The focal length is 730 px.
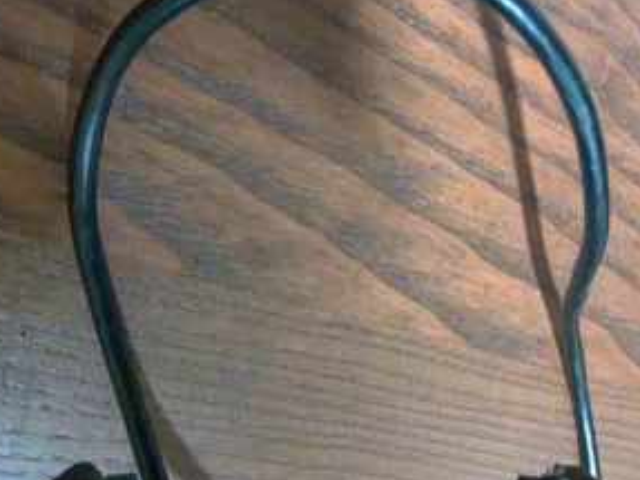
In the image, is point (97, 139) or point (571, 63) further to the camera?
point (571, 63)

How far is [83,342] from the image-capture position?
0.432ft

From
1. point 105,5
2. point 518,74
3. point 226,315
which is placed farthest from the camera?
point 518,74

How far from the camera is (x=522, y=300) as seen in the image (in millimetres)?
187

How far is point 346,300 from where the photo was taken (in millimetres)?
159

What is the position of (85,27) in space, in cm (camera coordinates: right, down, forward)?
(-3.9, -3.5, 12.1)

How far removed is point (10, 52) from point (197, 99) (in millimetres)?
32

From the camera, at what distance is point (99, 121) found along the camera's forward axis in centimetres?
12.3

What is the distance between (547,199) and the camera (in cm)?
18.4

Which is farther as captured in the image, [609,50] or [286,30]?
[609,50]

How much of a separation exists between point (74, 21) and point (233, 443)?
88mm

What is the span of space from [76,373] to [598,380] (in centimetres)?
14.9

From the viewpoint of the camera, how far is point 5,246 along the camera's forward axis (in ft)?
0.399

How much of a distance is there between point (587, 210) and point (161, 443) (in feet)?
0.403

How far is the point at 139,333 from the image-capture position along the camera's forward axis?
137 millimetres

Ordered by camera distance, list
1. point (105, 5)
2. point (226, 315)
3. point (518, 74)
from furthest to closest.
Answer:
point (518, 74), point (226, 315), point (105, 5)

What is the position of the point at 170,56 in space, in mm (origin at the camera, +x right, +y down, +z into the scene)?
(-26, -32, 129)

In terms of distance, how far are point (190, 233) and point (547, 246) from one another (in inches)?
3.82

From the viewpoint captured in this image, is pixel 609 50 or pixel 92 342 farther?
pixel 609 50

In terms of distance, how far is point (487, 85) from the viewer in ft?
0.545

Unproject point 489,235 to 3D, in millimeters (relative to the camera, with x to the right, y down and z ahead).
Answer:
(41, -1, 176)

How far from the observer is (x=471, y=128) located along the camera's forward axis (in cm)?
16.6
